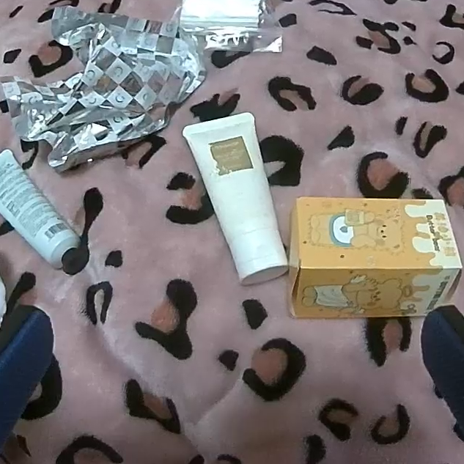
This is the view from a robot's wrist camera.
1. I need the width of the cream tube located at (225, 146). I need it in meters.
0.032 meters
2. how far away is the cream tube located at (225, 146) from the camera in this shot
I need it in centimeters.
27.1 centimeters
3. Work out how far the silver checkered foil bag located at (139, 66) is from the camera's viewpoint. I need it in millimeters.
272 millimeters
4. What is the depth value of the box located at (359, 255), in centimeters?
19.8 centimeters
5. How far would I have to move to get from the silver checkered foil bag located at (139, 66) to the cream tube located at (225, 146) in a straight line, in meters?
0.074 meters
